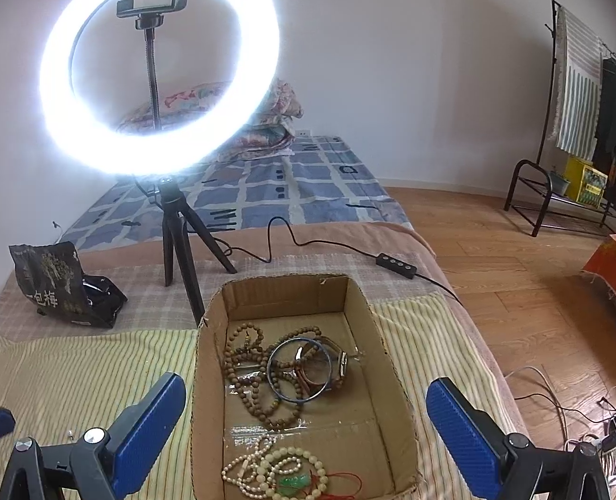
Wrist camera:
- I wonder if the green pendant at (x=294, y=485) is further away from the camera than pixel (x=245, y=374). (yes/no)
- no
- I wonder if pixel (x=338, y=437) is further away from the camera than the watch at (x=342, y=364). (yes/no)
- no
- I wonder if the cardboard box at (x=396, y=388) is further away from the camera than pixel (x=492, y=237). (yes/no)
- no
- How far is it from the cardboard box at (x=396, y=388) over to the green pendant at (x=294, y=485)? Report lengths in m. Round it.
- 0.13 meters
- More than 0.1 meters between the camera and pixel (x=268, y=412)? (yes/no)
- yes
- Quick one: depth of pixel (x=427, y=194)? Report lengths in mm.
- 1662 millimeters
